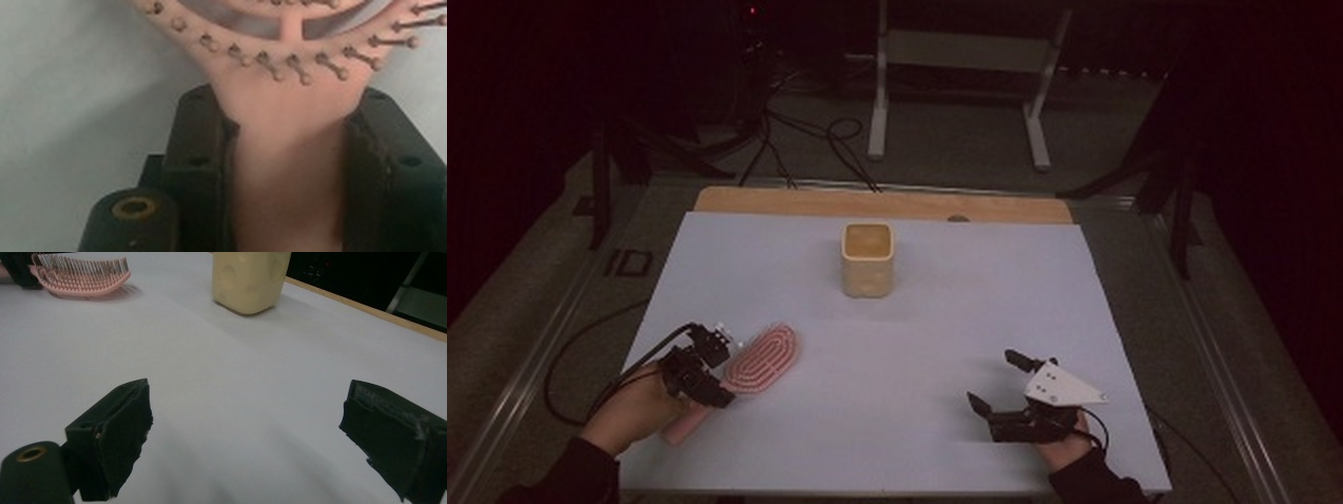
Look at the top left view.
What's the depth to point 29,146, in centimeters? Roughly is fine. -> The camera is 12 centimeters from point 29,146.
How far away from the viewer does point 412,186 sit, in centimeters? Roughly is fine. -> That's 7 centimeters.
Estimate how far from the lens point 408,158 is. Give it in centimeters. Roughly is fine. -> Somewhere near 8 centimeters.
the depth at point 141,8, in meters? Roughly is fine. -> Somewhere near 0.09 meters.
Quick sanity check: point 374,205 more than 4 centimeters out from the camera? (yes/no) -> yes
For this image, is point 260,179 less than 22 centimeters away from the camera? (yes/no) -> yes
